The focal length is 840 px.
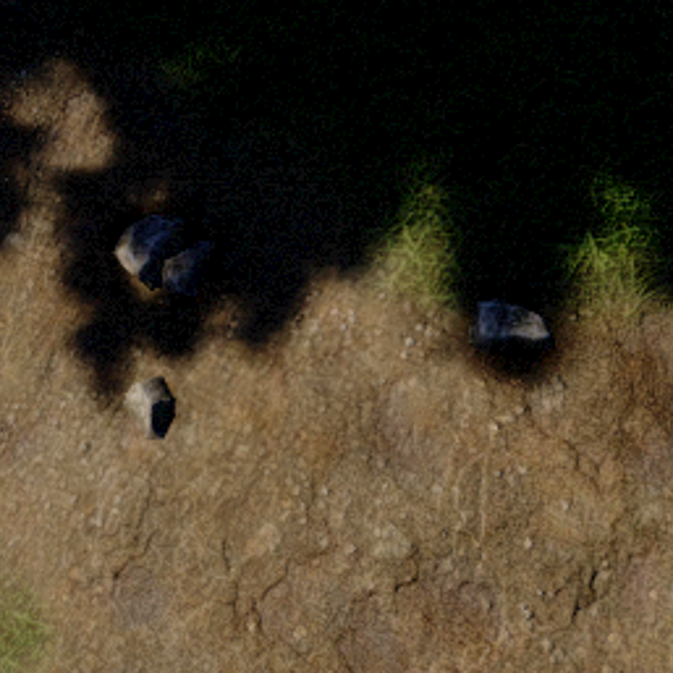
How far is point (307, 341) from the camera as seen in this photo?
292 cm

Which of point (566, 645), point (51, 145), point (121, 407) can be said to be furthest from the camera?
point (51, 145)

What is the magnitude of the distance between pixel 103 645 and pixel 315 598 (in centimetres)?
72

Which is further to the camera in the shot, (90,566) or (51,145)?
(51,145)

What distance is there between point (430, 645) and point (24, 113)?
2674 millimetres

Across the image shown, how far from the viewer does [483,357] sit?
2.74 m

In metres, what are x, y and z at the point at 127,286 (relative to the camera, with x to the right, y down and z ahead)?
(-0.84, -0.20, 3.23)

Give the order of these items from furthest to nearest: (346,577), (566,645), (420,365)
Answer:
(420,365) → (346,577) → (566,645)

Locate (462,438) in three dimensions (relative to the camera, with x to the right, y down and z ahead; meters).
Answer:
(0.34, 0.28, 2.66)

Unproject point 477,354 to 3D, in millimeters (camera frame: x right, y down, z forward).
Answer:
(408, 33, 2748)

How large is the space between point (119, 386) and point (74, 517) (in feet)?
1.56

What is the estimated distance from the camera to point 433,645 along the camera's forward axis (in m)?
2.49

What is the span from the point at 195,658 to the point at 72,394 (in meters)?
1.03

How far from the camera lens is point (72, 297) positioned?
3.26 meters

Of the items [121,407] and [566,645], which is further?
[121,407]

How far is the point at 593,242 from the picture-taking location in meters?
2.83

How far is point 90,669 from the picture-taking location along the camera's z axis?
2.74 metres

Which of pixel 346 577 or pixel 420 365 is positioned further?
pixel 420 365

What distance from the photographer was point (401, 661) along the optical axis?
2502 mm

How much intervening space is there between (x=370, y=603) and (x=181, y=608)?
0.59 meters

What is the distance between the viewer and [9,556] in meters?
2.95

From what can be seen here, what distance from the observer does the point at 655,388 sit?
102 inches

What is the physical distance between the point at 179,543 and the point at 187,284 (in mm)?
909
